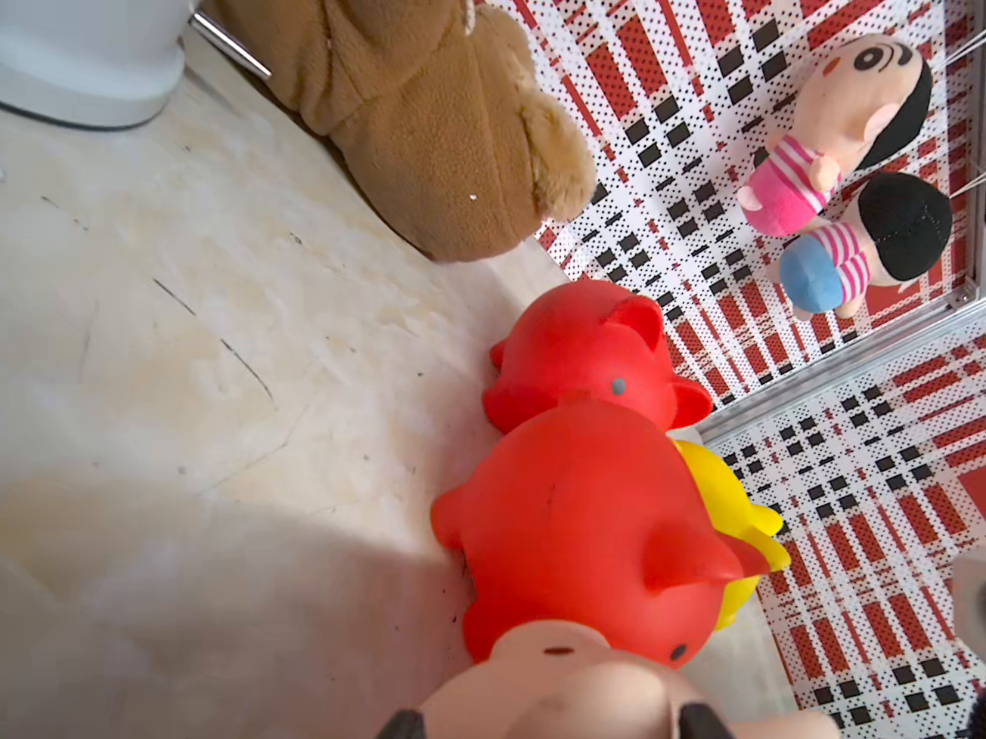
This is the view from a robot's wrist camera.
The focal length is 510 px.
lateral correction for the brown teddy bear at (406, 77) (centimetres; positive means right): -6.3
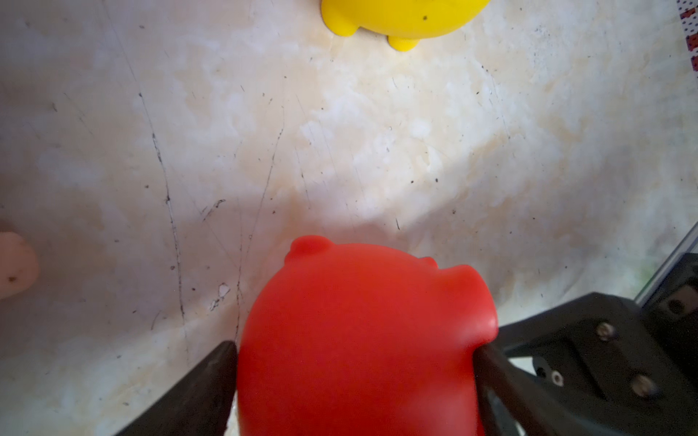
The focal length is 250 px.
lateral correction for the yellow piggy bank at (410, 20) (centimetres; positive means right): 3.3
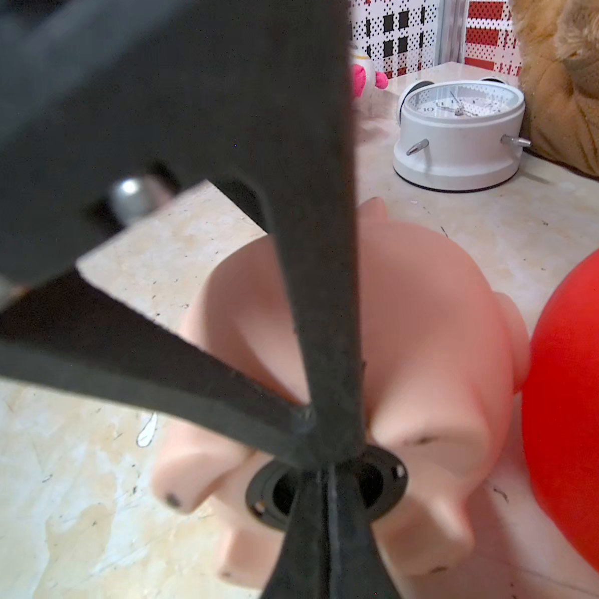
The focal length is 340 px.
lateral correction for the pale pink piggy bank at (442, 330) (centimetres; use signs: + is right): 2.8
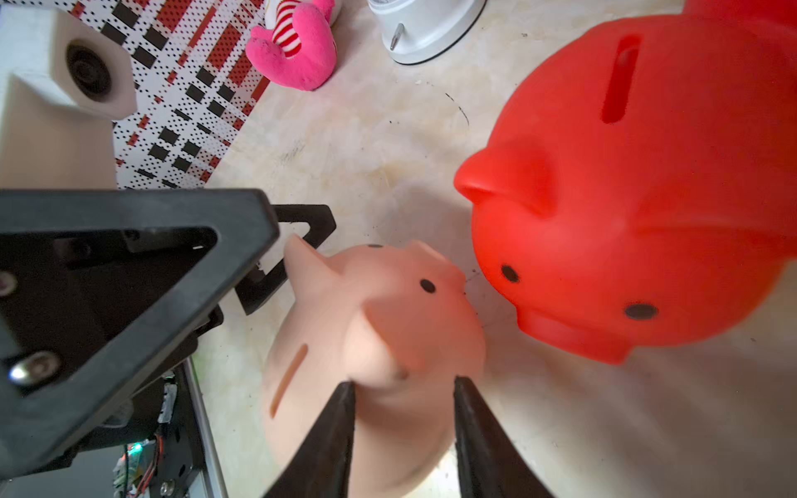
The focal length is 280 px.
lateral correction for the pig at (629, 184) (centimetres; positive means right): 6.2
